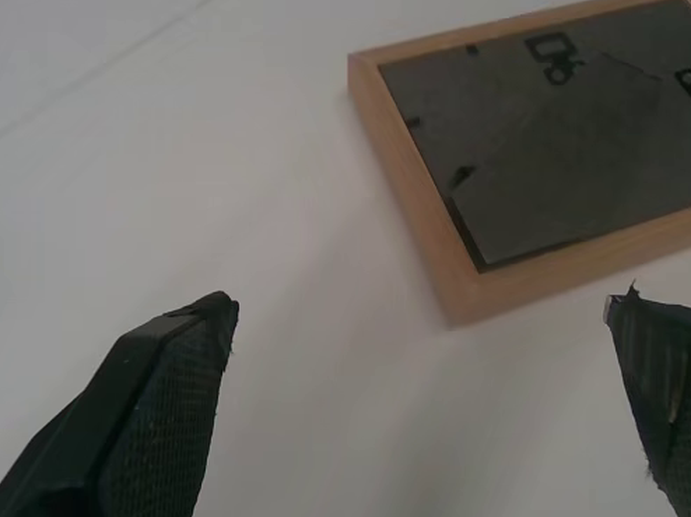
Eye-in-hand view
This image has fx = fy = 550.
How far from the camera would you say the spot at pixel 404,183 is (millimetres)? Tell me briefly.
In camera coordinates, the spot at pixel 404,183 has a depth of 204 millimetres.
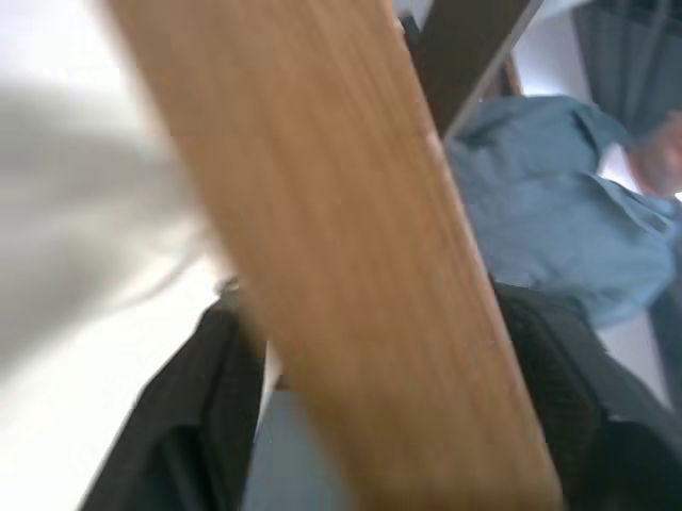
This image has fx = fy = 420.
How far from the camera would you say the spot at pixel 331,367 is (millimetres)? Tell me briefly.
In camera coordinates, the spot at pixel 331,367 has a depth of 67 millimetres.
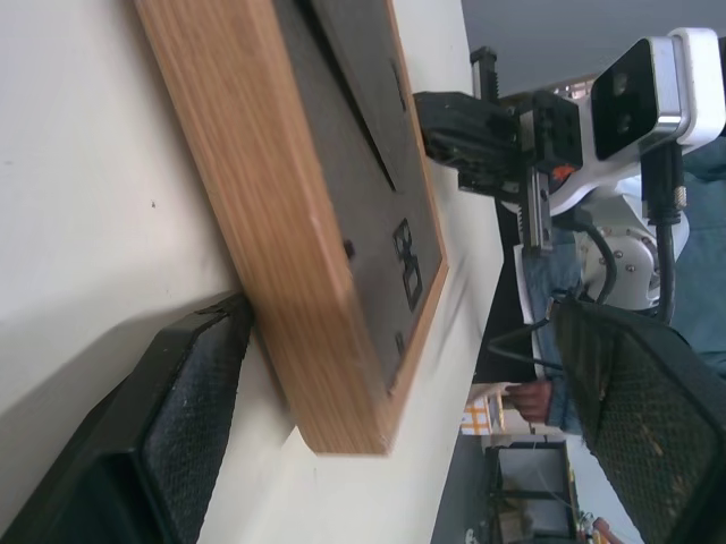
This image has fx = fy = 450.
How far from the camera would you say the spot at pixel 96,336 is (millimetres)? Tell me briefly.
In camera coordinates, the spot at pixel 96,336 has a depth of 74 millimetres.
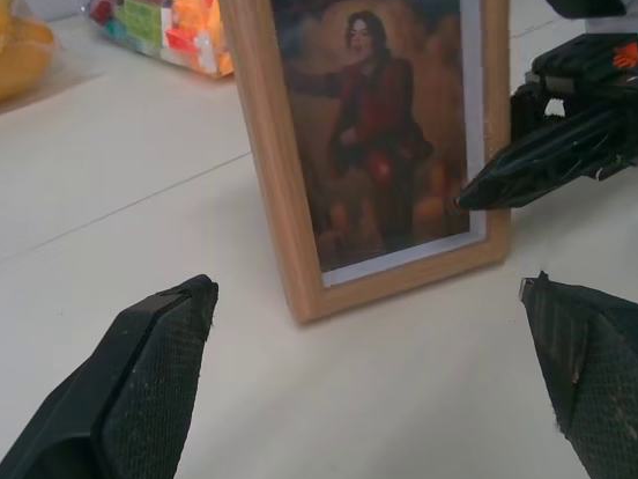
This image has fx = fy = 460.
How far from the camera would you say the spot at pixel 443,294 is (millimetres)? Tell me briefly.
In camera coordinates, the spot at pixel 443,294 has a depth of 219 millimetres.
